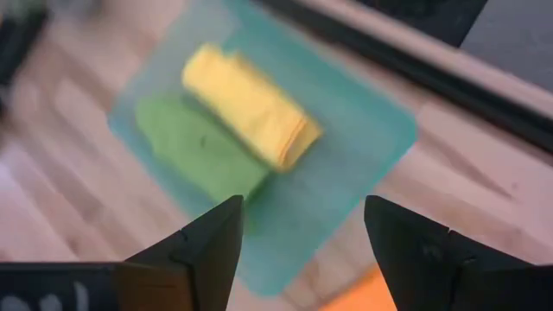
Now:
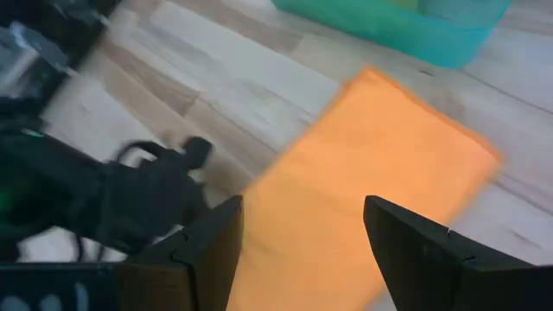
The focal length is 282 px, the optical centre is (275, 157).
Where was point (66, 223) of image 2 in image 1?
moved
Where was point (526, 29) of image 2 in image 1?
hidden
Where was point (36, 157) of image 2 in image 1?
moved
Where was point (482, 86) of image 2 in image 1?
[338, 253]
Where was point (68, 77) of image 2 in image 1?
out of view
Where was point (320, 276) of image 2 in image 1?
out of view
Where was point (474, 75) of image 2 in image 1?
[333, 241]
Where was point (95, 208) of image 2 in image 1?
moved
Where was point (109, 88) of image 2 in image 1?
[20, 181]
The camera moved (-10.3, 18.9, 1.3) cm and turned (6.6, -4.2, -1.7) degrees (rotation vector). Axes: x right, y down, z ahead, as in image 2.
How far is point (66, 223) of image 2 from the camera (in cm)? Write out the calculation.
Same point in image 1: it moved, so can't triangulate
Depth ≈ 18.3 cm
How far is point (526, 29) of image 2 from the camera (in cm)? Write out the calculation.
Same point in image 1: hidden, so can't triangulate
Depth ≈ 24.1 cm
